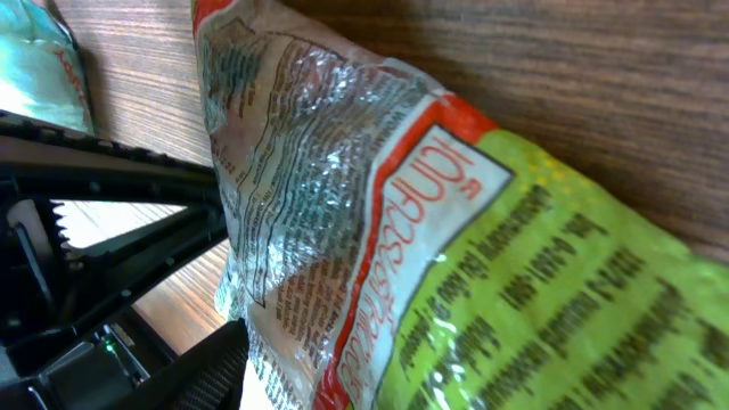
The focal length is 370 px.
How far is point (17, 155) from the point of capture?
87 millimetres

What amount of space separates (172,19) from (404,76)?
10.4cm

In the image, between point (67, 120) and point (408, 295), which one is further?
point (67, 120)

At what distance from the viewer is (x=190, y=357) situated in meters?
0.071

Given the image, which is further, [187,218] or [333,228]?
[187,218]

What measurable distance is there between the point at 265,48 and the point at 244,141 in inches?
0.92

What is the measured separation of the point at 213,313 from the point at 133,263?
0.410ft

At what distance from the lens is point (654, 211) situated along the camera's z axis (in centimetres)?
6.0

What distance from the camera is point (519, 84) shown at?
0.215ft

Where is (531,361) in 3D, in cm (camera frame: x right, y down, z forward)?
(2.3, 2.1, 5.0)

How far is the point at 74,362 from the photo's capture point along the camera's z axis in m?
0.349

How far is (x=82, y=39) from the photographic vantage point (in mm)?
187

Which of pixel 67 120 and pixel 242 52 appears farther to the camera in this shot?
pixel 67 120

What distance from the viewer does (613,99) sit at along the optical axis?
0.189ft

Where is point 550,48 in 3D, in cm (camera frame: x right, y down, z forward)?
(3.1, -2.6, 6.0)

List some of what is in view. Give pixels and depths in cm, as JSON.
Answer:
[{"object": "bag", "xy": [456, 263], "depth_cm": 5.7}]

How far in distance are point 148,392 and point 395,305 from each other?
4.3 cm

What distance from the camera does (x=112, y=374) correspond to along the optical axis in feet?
1.135
